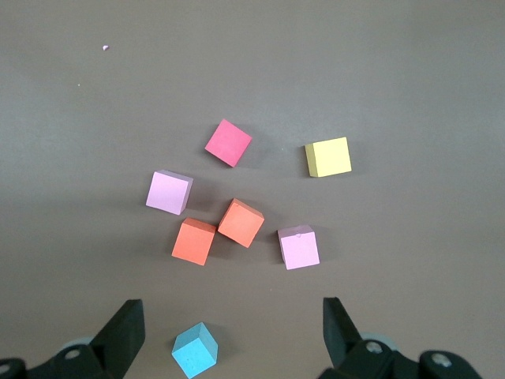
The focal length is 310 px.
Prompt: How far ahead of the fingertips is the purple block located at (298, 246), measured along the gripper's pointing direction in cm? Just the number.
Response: 36.6

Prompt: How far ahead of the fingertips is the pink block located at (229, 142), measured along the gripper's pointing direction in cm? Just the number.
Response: 36.5

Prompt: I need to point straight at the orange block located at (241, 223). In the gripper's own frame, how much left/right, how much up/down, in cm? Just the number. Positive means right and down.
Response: -0.9, 3.8

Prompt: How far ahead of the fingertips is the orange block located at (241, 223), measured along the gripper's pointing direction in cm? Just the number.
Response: 36.1

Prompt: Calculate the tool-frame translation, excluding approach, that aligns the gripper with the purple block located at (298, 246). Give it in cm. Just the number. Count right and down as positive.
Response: 9.2, 8.2

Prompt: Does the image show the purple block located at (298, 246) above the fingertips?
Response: yes

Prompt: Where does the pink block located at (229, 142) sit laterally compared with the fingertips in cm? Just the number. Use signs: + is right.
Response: -2.8

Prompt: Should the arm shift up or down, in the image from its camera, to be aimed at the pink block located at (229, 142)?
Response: up

